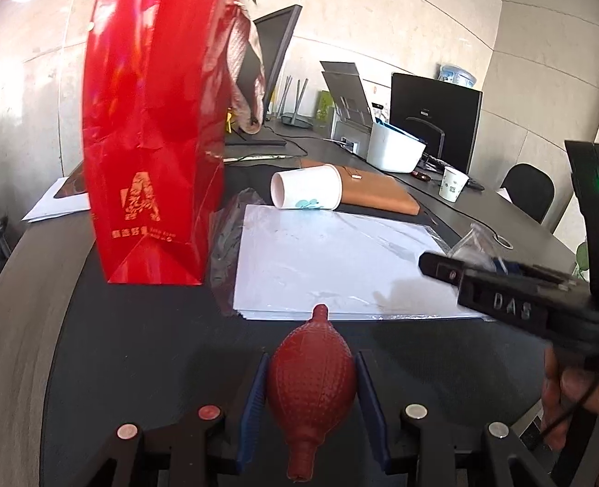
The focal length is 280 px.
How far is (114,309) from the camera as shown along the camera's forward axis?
0.215m

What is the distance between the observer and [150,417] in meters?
0.144

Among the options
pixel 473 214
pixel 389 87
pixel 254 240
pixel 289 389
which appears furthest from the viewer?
pixel 389 87

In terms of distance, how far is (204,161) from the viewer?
0.235 meters

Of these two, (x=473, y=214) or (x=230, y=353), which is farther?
(x=473, y=214)

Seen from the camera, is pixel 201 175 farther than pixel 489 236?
No

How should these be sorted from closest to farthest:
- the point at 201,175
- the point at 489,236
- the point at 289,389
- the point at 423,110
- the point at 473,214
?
the point at 289,389 < the point at 201,175 < the point at 489,236 < the point at 473,214 < the point at 423,110

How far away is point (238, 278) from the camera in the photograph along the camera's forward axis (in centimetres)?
27.1

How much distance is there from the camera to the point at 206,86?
0.592 ft

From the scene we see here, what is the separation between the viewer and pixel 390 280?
31.0cm

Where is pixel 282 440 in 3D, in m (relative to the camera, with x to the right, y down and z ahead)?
(-0.013, 0.126, 0.151)

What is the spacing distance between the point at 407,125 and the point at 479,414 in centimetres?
112.8

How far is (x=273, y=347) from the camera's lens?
0.216 meters

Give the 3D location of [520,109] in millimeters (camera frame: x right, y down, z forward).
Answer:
(1623, -1104, 1480)

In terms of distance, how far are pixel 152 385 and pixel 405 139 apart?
0.769 metres

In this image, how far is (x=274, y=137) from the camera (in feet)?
2.685

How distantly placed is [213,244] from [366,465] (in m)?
0.264

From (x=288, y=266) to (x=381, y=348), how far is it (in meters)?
0.128

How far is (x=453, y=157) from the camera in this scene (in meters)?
0.867

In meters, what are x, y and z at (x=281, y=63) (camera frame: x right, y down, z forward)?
(-0.043, -0.392, 0.521)

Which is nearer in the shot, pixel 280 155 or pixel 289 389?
pixel 289 389

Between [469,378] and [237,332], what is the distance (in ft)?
0.719

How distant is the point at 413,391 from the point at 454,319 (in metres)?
0.121
